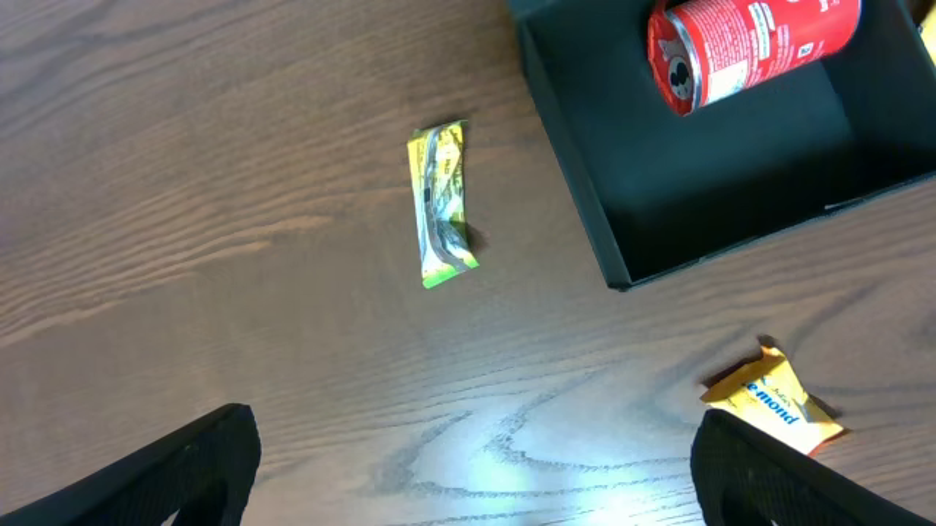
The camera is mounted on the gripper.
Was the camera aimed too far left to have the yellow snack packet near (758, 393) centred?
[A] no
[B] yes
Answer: [B] yes
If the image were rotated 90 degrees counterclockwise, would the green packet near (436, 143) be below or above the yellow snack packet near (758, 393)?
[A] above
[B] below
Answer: [B] below
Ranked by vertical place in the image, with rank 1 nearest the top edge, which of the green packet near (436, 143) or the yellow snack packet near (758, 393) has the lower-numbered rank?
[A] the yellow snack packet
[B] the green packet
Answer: [B] the green packet
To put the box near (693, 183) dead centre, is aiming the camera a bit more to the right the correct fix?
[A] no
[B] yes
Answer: [B] yes
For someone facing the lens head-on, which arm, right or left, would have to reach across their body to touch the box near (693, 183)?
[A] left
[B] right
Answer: [B] right
